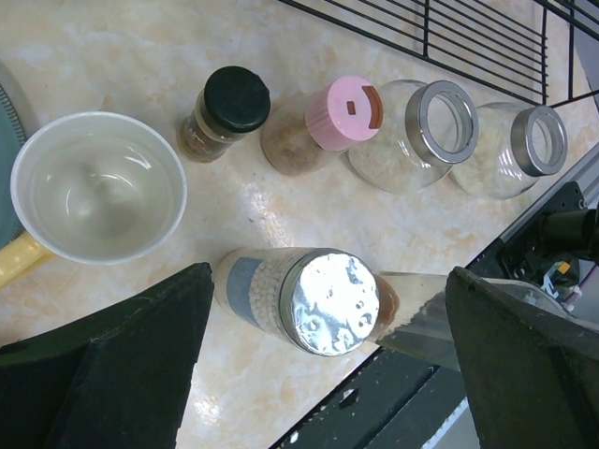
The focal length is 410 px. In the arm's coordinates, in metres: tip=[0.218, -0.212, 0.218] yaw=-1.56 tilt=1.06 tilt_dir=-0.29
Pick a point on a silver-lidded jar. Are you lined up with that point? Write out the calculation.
Silver-lidded jar: at (314, 297)
Going straight down, the gripper lands at: (206, 273)
Error right in the picture: about 0.025 m
Error up in the picture: about -0.011 m
Picture right, in the arm's axes = (cos(yaw), sin(yaw)) = (cos(-1.56), sin(-1.56)) = (0.011, -1.000)
Picture up, in the arm's axes = (-sin(yaw), cos(yaw)) = (1.000, 0.011)
Move = error right * picture right + error up * picture up = 0.025 * (0.011, -1.000) + (-0.011) * (1.000, 0.011) = (-0.011, -0.025) m
New position = tip + move = (0.218, -0.212) + (-0.011, -0.025) = (0.207, -0.237) m
Length of the move = sqrt((-0.011)^2 + (-0.025)^2) = 0.027 m
Lined up (within 0.02 m)? 0.027 >= 0.02, so no
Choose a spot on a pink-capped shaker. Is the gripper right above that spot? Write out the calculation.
Pink-capped shaker: at (334, 116)
Going straight down, the gripper lands at: (206, 273)
Error right in the picture: about 0.057 m
Error up in the picture: about 0.106 m
Picture right, in the arm's axes = (cos(yaw), sin(yaw)) = (cos(-1.56), sin(-1.56)) = (0.011, -1.000)
Picture up, in the arm's axes = (-sin(yaw), cos(yaw)) = (1.000, 0.011)
Move = error right * picture right + error up * picture up = 0.057 * (0.011, -1.000) + 0.106 * (1.000, 0.011) = (0.107, -0.056) m
New position = tip + move = (0.218, -0.212) + (0.107, -0.056) = (0.325, -0.268) m
Length of the move = sqrt(0.107^2 + (-0.056)^2) = 0.121 m
Lined up (within 0.02 m)? 0.121 >= 0.02, so no
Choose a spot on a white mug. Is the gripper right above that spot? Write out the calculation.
White mug: at (94, 187)
Going straight down, the gripper lands at: (206, 273)
Error right in the picture: about -0.084 m
Error up in the picture: about 0.062 m
Picture right, in the arm's axes = (cos(yaw), sin(yaw)) = (cos(-1.56), sin(-1.56)) = (0.011, -1.000)
Picture up, in the arm's axes = (-sin(yaw), cos(yaw)) = (1.000, 0.011)
Move = error right * picture right + error up * picture up = -0.084 * (0.011, -1.000) + 0.062 * (1.000, 0.011) = (0.061, 0.085) m
New position = tip + move = (0.218, -0.212) + (0.061, 0.085) = (0.279, -0.127) m
Length of the move = sqrt(0.061^2 + 0.085^2) = 0.105 m
Lined up (within 0.02 m)? 0.105 >= 0.02, so no
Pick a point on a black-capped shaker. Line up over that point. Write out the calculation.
Black-capped shaker: at (225, 111)
Going straight down, the gripper lands at: (206, 273)
Error right in the picture: about -0.016 m, ignoring height (the point only appears right of the landing spot because of the viewpoint)
Error up in the picture: about 0.096 m
Picture right, in the arm's axes = (cos(yaw), sin(yaw)) = (cos(-1.56), sin(-1.56)) = (0.011, -1.000)
Picture up, in the arm's axes = (-sin(yaw), cos(yaw)) = (1.000, 0.011)
Move = error right * picture right + error up * picture up = -0.016 * (0.011, -1.000) + 0.096 * (1.000, 0.011) = (0.096, 0.017) m
New position = tip + move = (0.218, -0.212) + (0.096, 0.017) = (0.314, -0.195) m
Length of the move = sqrt(0.096^2 + 0.017^2) = 0.097 m
Lined up already (within 0.02 m)? 0.097 >= 0.02, so no
